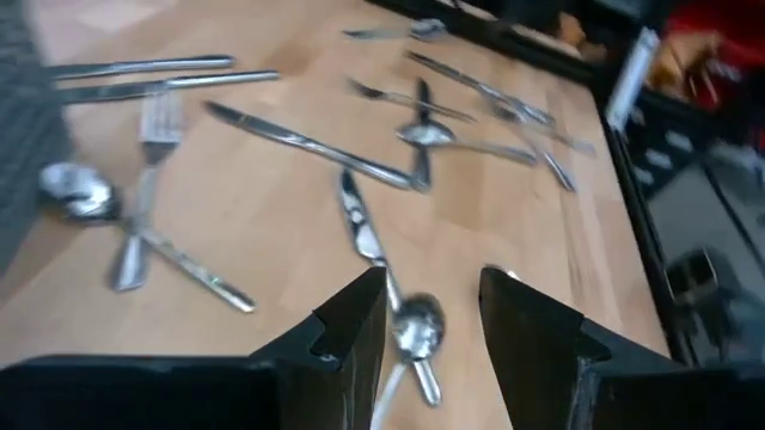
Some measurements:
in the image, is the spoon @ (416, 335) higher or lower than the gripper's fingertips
lower
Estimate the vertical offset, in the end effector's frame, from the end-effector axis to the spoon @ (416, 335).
down: 0.115 m
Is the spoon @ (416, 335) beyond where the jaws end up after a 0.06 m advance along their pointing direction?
yes
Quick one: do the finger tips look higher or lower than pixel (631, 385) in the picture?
higher
